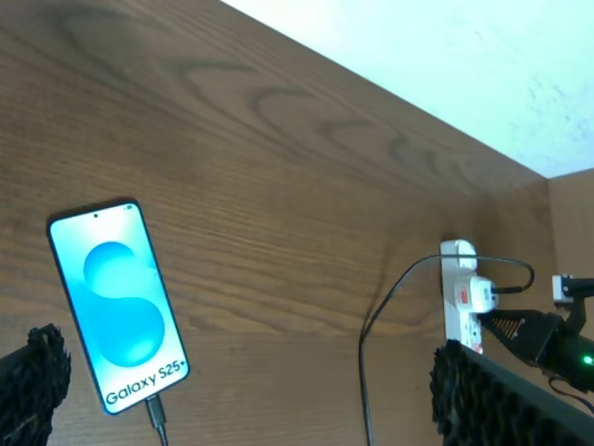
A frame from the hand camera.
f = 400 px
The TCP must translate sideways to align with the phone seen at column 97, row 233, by 12 centimetres left.
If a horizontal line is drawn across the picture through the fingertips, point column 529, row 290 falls above it.
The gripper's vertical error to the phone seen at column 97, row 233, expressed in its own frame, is 7 centimetres down.
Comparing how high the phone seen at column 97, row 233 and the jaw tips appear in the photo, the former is higher.
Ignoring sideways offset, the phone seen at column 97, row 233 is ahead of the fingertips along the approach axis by 21 centimetres.
